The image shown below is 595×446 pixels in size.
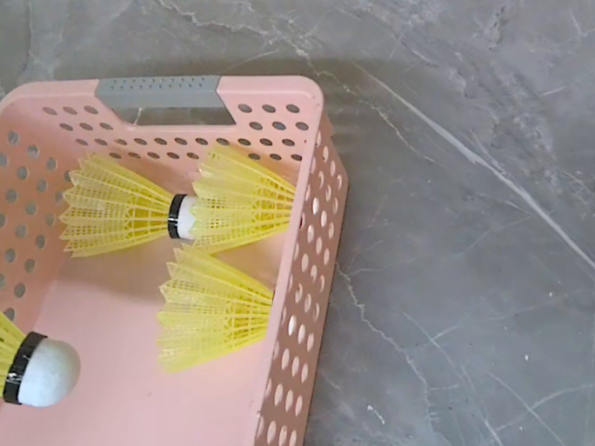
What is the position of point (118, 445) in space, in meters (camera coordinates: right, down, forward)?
(-0.094, 0.113, 0.365)

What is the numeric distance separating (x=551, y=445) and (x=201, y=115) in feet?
0.905

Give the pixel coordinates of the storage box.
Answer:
(312,203)

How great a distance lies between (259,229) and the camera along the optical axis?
0.358m

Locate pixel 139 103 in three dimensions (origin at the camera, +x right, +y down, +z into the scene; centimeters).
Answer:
(-9.0, -6.8, 36.5)

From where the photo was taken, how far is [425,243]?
34.7 centimetres

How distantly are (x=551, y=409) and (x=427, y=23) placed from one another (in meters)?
0.260

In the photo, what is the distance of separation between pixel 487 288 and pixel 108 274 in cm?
24.3

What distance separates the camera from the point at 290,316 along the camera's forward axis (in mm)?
294

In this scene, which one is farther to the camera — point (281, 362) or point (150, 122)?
point (150, 122)

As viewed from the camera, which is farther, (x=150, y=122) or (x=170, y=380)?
(x=150, y=122)

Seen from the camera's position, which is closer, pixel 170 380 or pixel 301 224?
pixel 301 224

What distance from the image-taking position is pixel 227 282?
0.329 metres

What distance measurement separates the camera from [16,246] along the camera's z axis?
402 mm

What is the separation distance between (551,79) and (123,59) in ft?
1.115

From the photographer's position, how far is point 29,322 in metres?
0.413

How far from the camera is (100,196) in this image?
373 mm

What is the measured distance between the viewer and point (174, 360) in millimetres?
329
